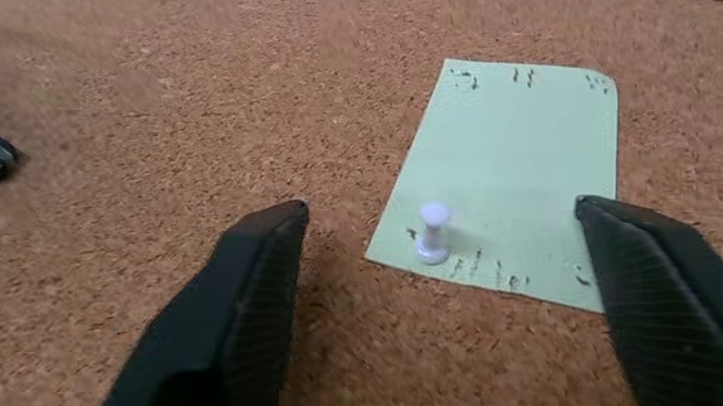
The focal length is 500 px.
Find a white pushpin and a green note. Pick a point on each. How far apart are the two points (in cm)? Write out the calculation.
White pushpin: at (434, 233), depth ≈ 10.1 cm
Green note: at (521, 178), depth ≈ 11.8 cm
Gap across the image ≈ 2.5 cm
Depth gap = 11.8 − 10.1 = 1.7 cm
Distance = √(gap across the image² + depth gap²) = √(2.5² + 1.7²) = 3.0 cm
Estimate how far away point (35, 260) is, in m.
0.113
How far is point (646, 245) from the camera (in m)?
0.080
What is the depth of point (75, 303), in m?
0.104
